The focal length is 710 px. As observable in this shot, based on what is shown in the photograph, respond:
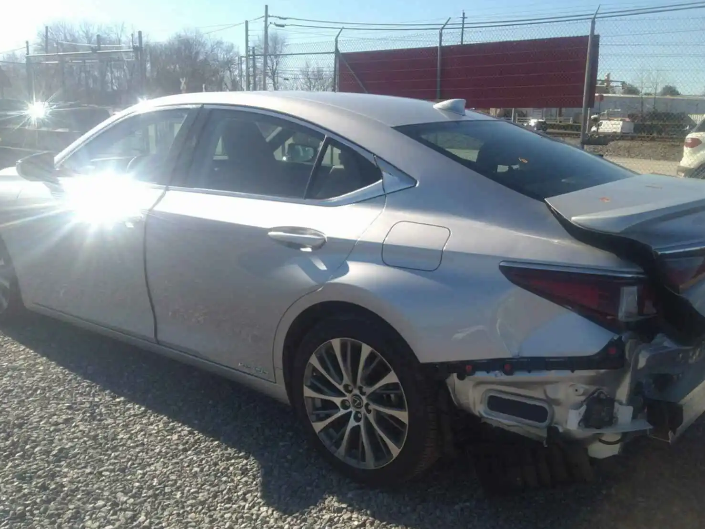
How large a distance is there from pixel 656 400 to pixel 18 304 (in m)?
4.22

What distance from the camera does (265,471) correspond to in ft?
10.6

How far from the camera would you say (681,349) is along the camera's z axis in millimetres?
2581

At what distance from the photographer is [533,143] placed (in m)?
3.64

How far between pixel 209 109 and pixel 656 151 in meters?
20.5

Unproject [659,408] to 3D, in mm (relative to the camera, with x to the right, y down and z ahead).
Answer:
(1091, 512, 2473)

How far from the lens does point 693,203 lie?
2.68 m

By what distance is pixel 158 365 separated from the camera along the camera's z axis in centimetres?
445

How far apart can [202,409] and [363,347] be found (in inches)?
52.9

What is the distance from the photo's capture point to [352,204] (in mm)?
3096

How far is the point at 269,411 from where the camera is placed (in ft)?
12.6

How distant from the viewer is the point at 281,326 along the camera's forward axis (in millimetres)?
3214

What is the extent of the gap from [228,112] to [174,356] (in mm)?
1329

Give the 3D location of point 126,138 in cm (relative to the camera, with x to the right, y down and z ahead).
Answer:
(-141, -79, 454)

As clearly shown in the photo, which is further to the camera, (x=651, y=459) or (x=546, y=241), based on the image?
(x=651, y=459)

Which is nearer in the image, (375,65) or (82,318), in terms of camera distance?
(82,318)

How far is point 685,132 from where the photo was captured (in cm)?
1354

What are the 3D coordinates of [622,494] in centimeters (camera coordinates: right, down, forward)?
(116, 99, 299)

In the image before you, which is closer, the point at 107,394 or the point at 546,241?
the point at 546,241

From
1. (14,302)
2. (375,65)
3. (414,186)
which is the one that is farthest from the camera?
(375,65)

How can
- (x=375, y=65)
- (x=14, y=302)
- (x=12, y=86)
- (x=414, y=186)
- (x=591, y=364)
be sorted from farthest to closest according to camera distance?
(x=12, y=86) → (x=375, y=65) → (x=14, y=302) → (x=414, y=186) → (x=591, y=364)

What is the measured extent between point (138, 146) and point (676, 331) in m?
3.51

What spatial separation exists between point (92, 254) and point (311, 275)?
1734 mm
